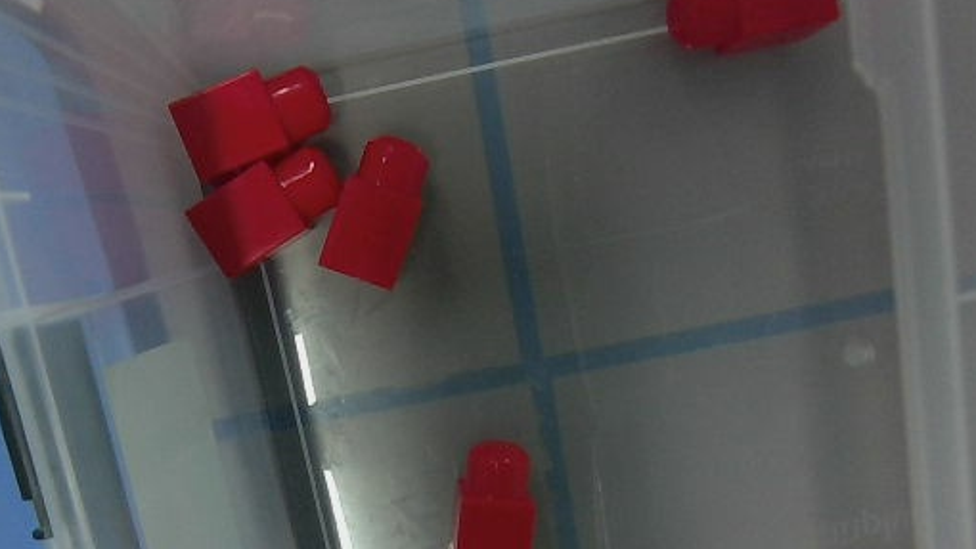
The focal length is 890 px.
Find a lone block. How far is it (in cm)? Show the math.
Position in the image: (498, 513)
Endpoints: (455, 511), (536, 517)
Size in pixels = √((536 - 455)² + (517 - 511)²) = 81 px
Real size ≈ 3.3 cm
Depth = focal length × real size / size in pixels = 890 × 3.3 / 81 = 36.3 cm
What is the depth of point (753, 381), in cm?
38.7
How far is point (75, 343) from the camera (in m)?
0.234
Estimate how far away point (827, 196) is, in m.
0.372
